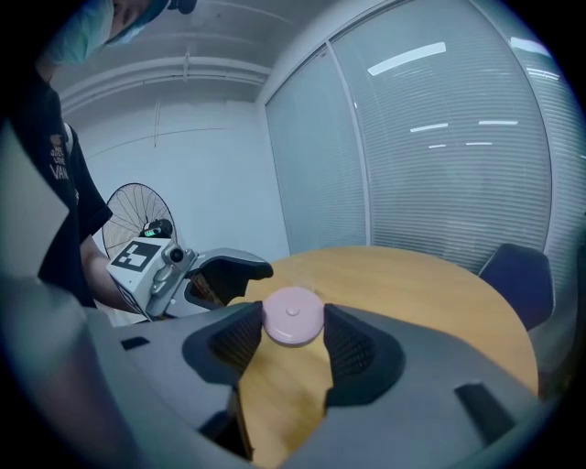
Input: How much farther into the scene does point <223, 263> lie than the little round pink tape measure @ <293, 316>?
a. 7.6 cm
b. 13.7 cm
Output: a. 7.6 cm
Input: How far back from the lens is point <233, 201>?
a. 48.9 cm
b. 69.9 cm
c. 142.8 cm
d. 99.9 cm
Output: c. 142.8 cm
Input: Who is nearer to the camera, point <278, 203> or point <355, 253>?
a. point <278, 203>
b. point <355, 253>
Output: b. point <355, 253>
